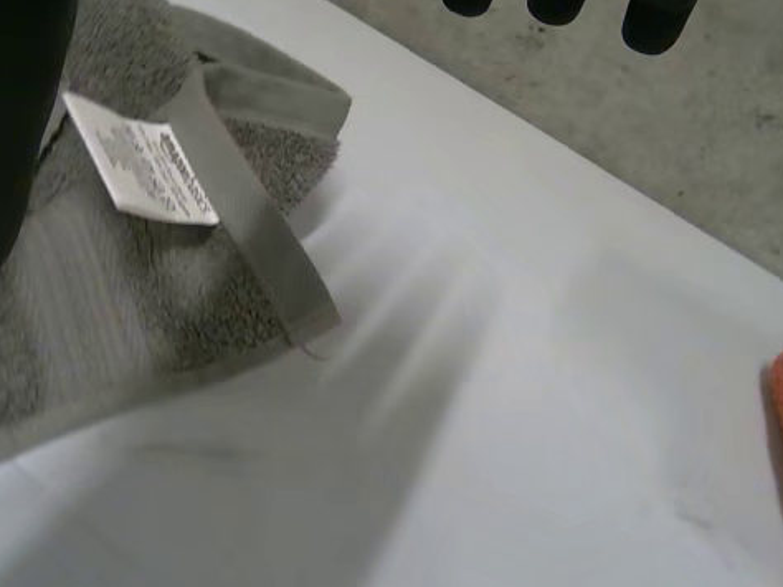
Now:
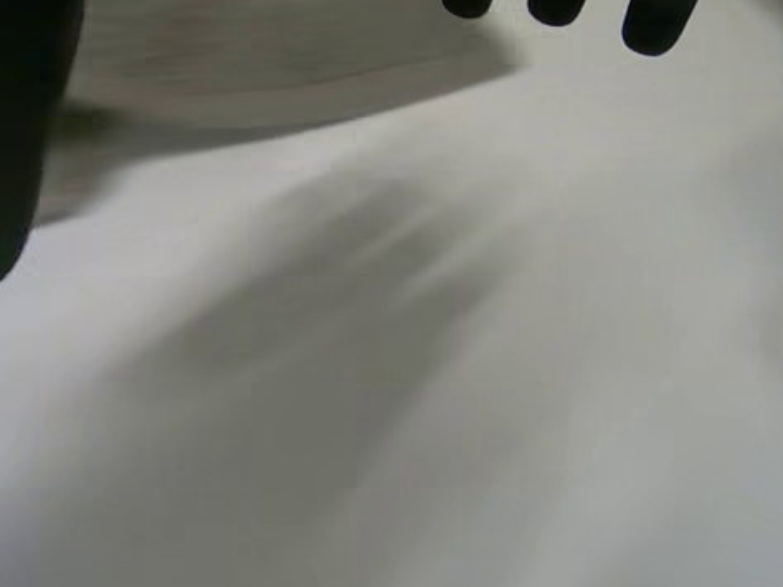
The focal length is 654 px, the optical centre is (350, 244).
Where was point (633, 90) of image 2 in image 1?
[457, 236]
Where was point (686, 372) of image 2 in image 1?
[629, 585]
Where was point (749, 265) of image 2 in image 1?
[635, 409]
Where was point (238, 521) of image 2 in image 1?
out of view
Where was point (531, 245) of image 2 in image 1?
[401, 469]
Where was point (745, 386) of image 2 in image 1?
[693, 573]
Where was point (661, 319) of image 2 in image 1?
[578, 518]
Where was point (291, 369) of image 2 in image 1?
out of view
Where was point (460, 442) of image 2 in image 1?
out of view
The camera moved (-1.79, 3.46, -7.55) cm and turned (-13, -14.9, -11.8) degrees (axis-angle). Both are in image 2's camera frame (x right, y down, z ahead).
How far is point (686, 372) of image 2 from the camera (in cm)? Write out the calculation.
Match in image 1: (629, 585)
Lens distortion: small
With the camera's turn undone = (629, 585) rotated by (13, 14.9, 11.8) degrees = (747, 514)
Shift in y = 514 - 372 = 142 px
Pixels from centre = 514 - 244 = 270 px
Depth = (focal length * move down - pixels from centre * move ahead) / shift = (654 * 3.46 - 270 * (-7.55)) / 142 = (2262.84 - (-2038.5)) / 142 = 4301.34 / 142 = 30.3 cm
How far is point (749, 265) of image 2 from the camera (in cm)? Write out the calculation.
Match in image 1: (635, 409)
Lens distortion: small
With the camera's turn undone = (635, 409) rotated by (13, 14.9, 11.8) degrees = (817, 350)
Shift in y = 350 - 265 = 85 px
Pixels from centre = 350 - 244 = 106 px
Depth = (focal length * move down - pixels from centre * move ahead) / shift = (654 * 3.46 - 106 * (-7.55)) / 85 = (2262.84 - (-800.3)) / 85 = 3063.14 / 85 = 36.0 cm
